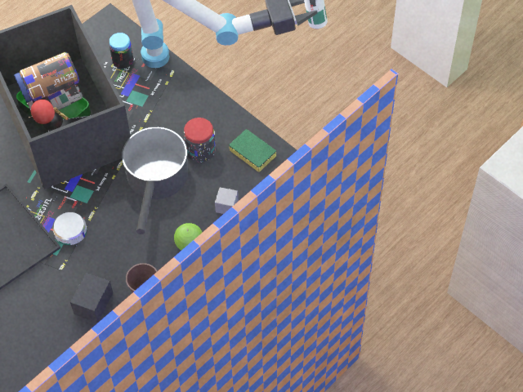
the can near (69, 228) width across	0.08 meters
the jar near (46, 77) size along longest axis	0.15 meters
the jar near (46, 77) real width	0.09 meters
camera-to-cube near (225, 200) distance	3.06 meters
